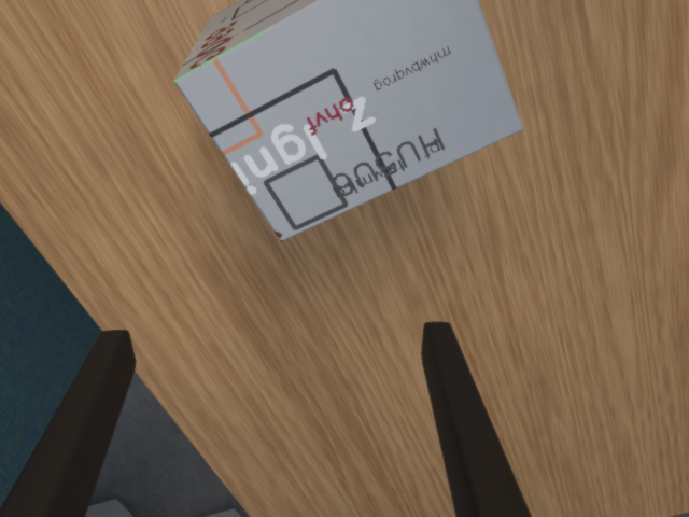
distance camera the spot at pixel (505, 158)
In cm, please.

27.0

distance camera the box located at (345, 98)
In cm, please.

17.1

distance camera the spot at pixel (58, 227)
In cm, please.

27.8

